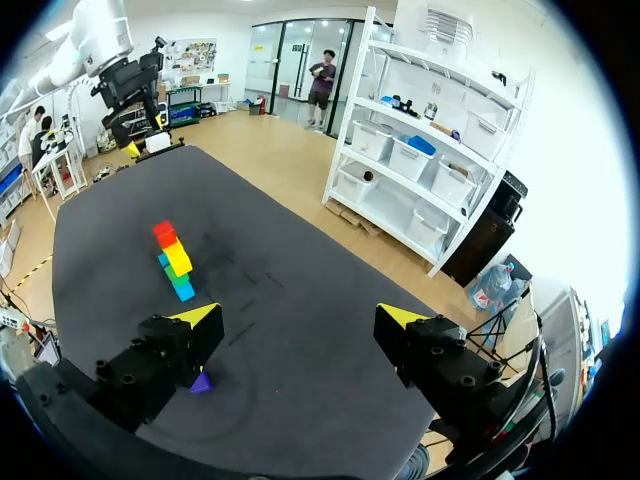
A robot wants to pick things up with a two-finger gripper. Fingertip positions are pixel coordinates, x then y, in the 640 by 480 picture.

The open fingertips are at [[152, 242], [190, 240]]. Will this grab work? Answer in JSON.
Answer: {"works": true}

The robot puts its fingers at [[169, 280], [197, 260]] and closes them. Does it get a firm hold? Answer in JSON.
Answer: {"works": true}

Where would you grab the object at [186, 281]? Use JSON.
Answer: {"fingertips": [[152, 258], [191, 239]]}

